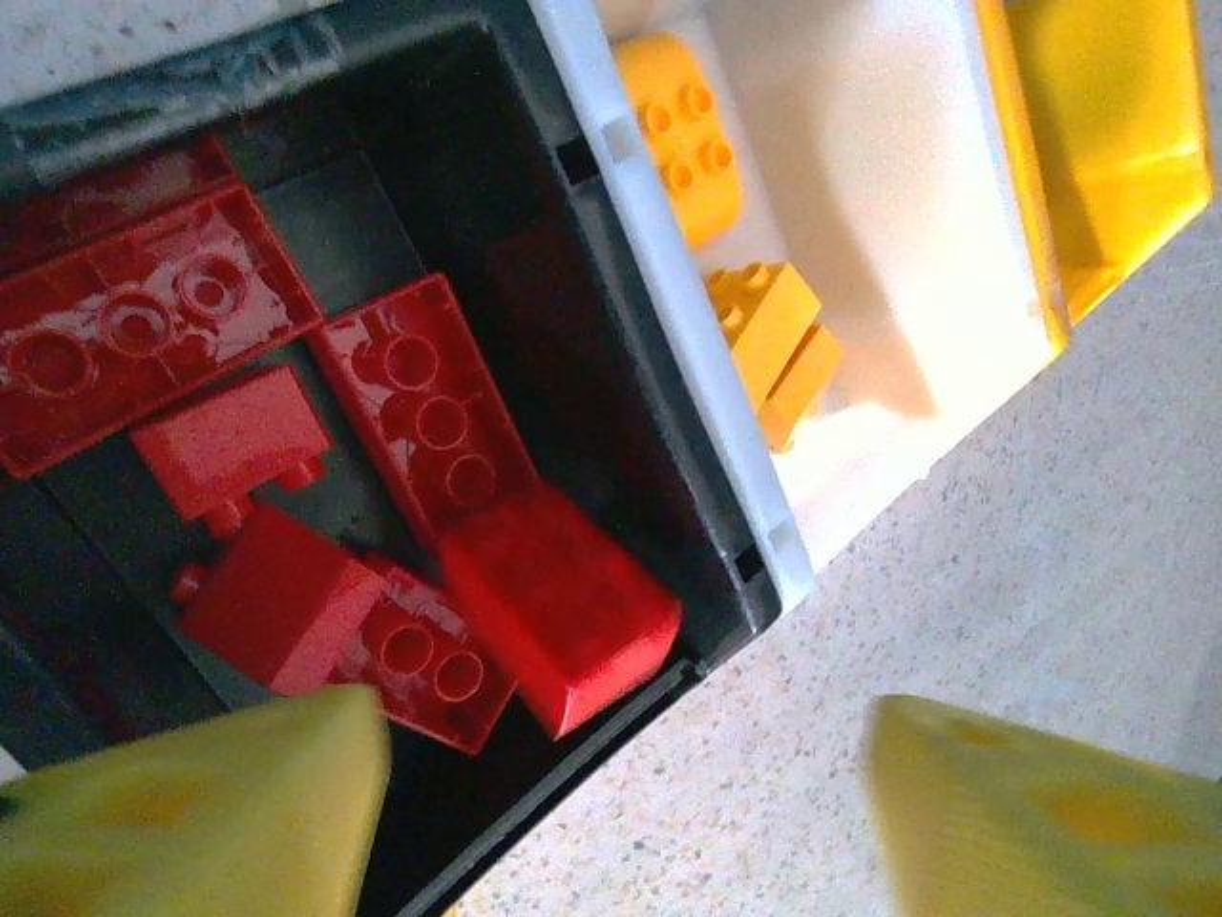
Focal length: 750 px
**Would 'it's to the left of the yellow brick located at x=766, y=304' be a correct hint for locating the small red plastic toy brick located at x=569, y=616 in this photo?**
yes

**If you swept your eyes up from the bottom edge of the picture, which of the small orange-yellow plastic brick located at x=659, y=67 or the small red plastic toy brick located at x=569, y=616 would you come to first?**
the small red plastic toy brick

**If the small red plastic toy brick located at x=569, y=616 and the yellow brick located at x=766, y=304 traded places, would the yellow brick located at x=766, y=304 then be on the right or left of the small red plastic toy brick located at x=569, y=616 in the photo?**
left

